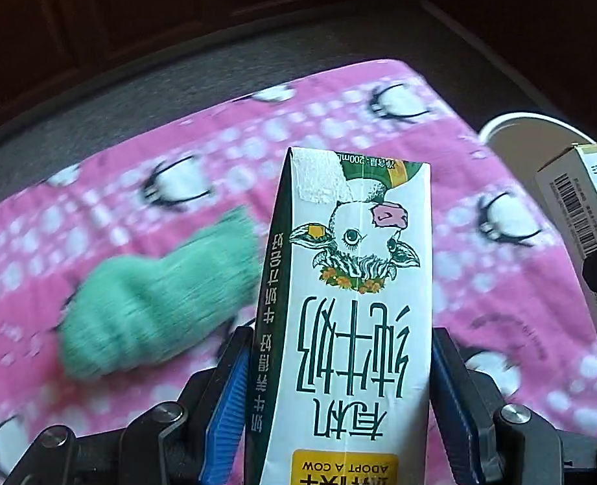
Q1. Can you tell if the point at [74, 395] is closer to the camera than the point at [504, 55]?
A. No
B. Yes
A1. B. Yes

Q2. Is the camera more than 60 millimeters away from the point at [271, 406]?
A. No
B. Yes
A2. B. Yes

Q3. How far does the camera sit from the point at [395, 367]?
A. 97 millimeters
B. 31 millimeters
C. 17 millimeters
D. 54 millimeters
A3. A. 97 millimeters

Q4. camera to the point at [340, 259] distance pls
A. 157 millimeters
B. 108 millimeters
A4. B. 108 millimeters

